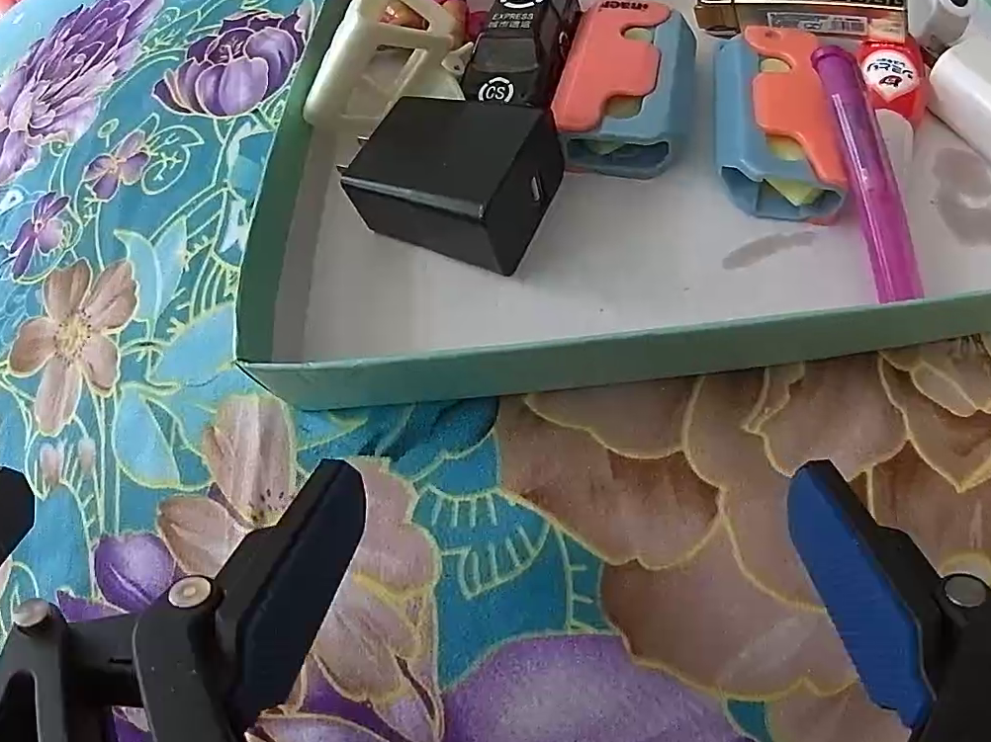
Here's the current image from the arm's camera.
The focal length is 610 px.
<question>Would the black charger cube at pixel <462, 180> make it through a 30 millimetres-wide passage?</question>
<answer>No</answer>
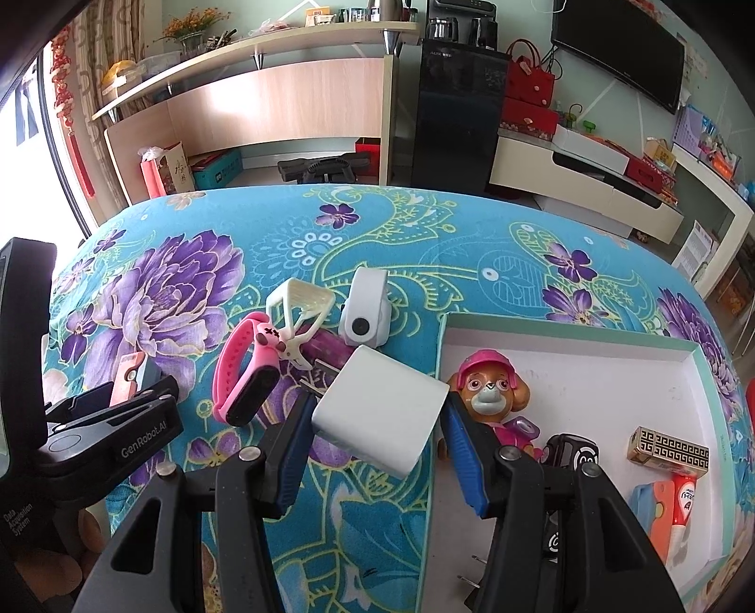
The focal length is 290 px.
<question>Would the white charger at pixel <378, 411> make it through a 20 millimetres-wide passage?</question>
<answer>No</answer>
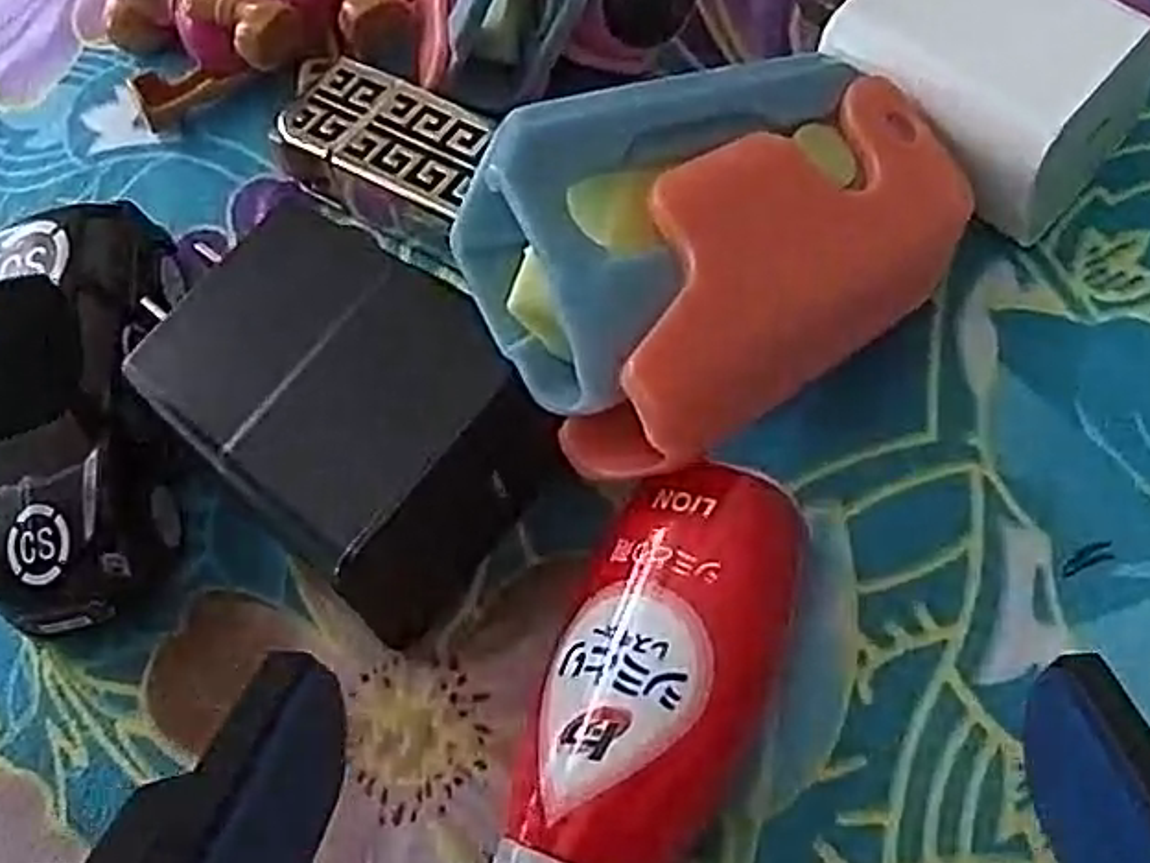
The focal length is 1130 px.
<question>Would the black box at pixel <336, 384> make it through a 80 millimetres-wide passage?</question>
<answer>Yes</answer>
